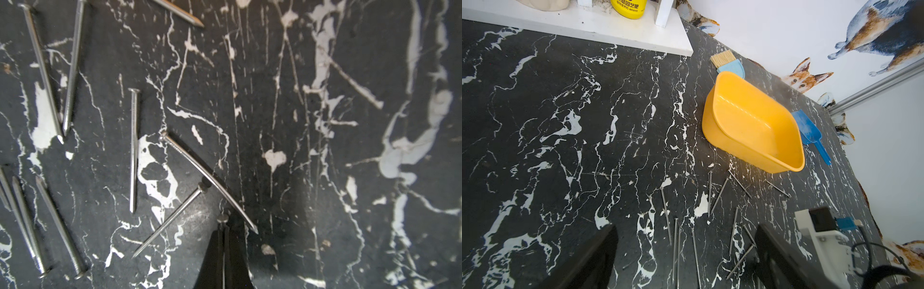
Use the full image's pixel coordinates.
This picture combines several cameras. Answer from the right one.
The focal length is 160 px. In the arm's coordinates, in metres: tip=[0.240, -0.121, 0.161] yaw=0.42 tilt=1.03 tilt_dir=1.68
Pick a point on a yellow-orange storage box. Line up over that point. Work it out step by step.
Yellow-orange storage box: at (749, 125)
Going straight down, the gripper lands at: (635, 231)
Error right in the image ≈ 0.251 m
Error up in the image ≈ 0.225 m
Image right, in the arm's axes = (cos(yaw), sin(yaw)) = (cos(0.42), sin(0.42)) = (0.913, 0.408)
Image up, in the arm's axes = (-sin(yaw), cos(yaw)) = (-0.408, 0.913)
Move = error right · image right + error up · image up = 0.251 · (0.913, 0.408) + 0.225 · (-0.408, 0.913) = (0.137, 0.308) m
New position = tip + move = (0.240, -0.121) + (0.137, 0.308) = (0.377, 0.187) m
Length of the move = √(0.137² + 0.308²) = 0.337 m
Already lined up (within 0.02 m)? 0.337 ≥ 0.02, so no
